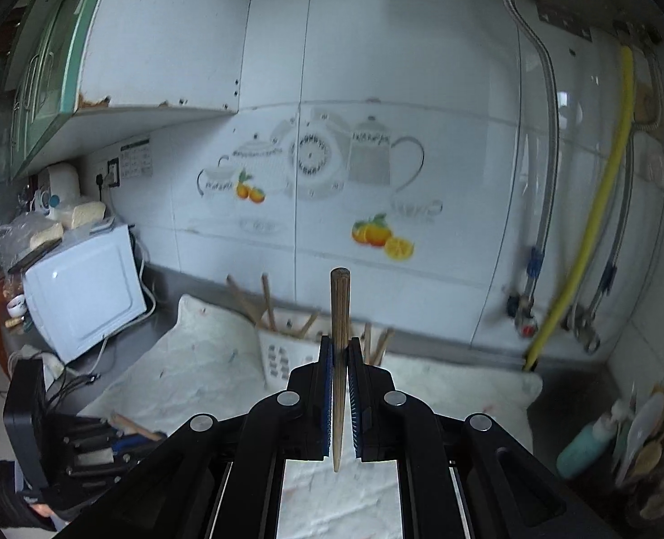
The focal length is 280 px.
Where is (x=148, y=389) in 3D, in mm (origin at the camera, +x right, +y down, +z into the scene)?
(-350, 226, 409)

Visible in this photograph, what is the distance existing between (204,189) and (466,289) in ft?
1.716

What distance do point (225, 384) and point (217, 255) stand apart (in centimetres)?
26.8

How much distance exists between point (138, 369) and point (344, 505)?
1.543ft

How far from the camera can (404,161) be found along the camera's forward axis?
368 mm

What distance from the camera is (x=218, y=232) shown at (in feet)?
1.761

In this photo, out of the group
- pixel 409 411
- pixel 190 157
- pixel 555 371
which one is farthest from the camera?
pixel 190 157

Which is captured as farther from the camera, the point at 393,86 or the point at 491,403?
the point at 491,403

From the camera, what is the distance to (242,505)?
4.0cm

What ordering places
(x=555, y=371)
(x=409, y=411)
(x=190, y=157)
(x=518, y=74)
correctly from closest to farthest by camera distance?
(x=409, y=411), (x=518, y=74), (x=555, y=371), (x=190, y=157)

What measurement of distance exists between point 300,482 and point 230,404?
0.186m

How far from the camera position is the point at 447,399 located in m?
0.434

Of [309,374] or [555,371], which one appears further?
[555,371]

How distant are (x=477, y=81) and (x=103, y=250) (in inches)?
30.76

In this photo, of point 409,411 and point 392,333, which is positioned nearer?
point 409,411

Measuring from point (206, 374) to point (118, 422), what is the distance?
8.19 inches

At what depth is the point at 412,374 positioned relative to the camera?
447mm

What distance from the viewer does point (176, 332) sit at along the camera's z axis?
579 mm

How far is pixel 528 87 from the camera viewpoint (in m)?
0.255

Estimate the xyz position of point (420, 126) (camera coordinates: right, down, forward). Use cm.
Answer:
(12.2, -20.2, 34.1)

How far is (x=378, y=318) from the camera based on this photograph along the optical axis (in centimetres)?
47.8

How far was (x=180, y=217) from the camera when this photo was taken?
1.852 feet

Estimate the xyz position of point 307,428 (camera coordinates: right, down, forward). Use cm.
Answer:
(-0.7, 4.5, 7.0)
